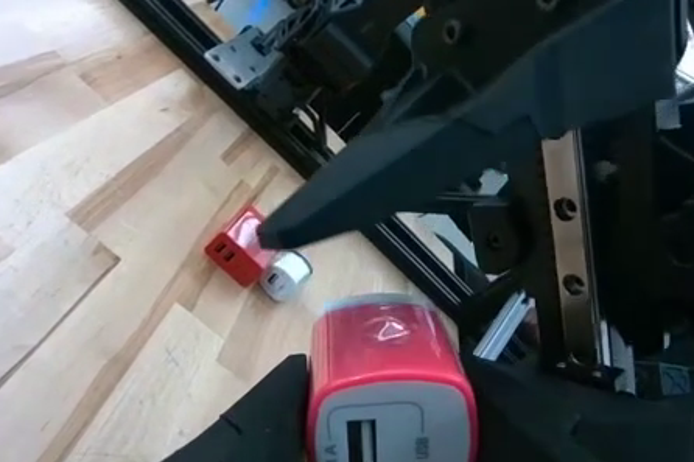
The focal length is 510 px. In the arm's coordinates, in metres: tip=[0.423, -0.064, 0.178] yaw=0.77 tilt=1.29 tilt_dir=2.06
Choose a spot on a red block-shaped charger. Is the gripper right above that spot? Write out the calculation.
Red block-shaped charger: at (391, 408)
Spot straight below the gripper: (387, 372)
Offset right in the image ≈ -0.014 m
Offset up in the image ≈ -0.021 m
Image right, in the arm's axes = (cos(yaw), sin(yaw)) = (cos(0.77), sin(0.77)) = (0.718, 0.696)
Image up, in the arm's axes = (-sin(yaw), cos(yaw)) = (-0.696, 0.718)
Move = offset right * image right + offset up * image up = -0.014 * (0.718, 0.696) + (-0.021) * (-0.696, 0.718) = (0.005, -0.025) m
Goal = tip + move = (0.423, -0.064) + (0.005, -0.025) = (0.428, -0.089) m
Distance to move = sqrt(0.005^2 + (-0.025)^2) = 0.025 m
Lined up (within 0.02 m)? 0.025 >= 0.02, so no
